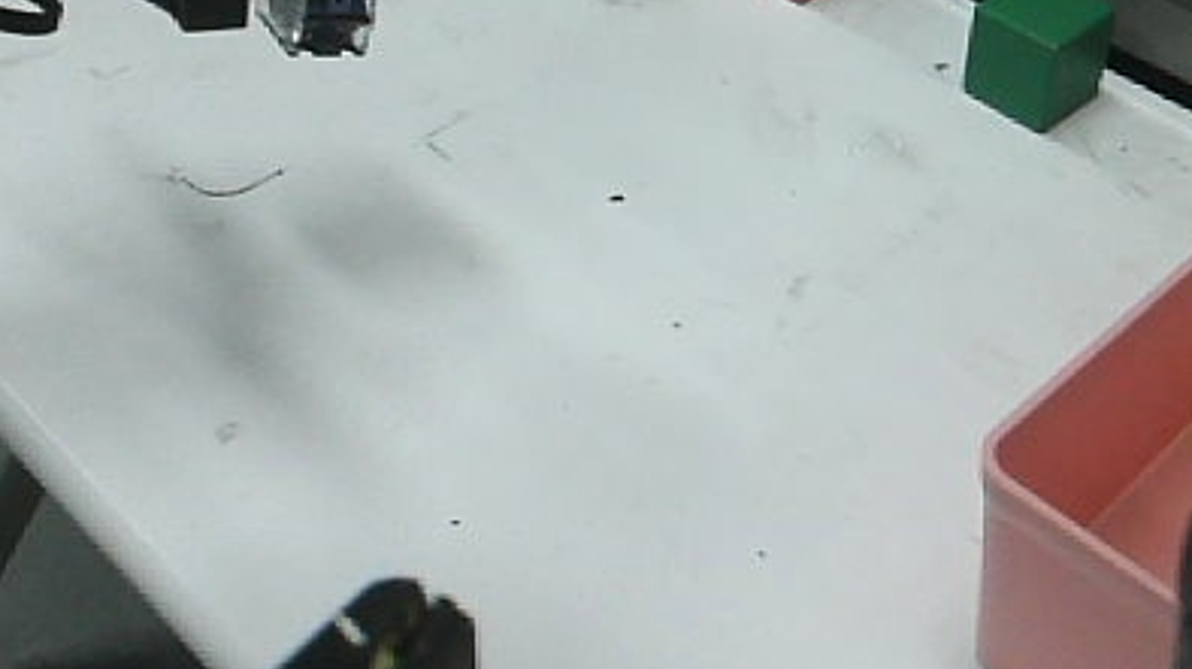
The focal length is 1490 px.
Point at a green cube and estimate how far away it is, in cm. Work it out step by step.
Pixel: (1042, 31)
Endpoints: (975, 18), (1099, 80)
Size in pixels = sqrt((1099 - 975)^2 + (80 - 18)^2) = 139 px
Actual size: about 6.7 cm
Depth = focal length * actual size / size in pixels = 1490 * 6.7 / 139 = 71.8 cm
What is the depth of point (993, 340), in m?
0.597
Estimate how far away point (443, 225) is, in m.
0.631
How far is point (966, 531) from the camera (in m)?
0.528
